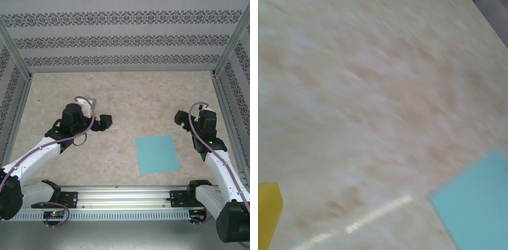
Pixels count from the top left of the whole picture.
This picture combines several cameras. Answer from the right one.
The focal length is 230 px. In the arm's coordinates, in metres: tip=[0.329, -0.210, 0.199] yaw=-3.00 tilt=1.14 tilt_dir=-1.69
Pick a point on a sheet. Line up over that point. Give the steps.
Sheet: at (483, 206)
Where the gripper would land: (304, 239)
Error right in the image ≈ 0.247 m
Error up in the image ≈ 0.058 m
Image right, in the arm's axes = (cos(yaw), sin(yaw)) = (cos(-3.00), sin(-3.00)) = (-0.990, -0.141)
Image up, in the arm's axes = (-sin(yaw), cos(yaw)) = (0.141, -0.990)
Move = error right · image right + error up · image up = 0.247 · (-0.990, -0.141) + 0.058 · (0.141, -0.990) = (-0.236, -0.092) m
Goal = tip + move = (0.329, -0.210) + (-0.236, -0.092) = (0.093, -0.302) m
Distance to move = √((-0.236)² + (-0.092)²) = 0.253 m
Lined up before the move (within 0.02 m)? 0.253 ≥ 0.02, so no
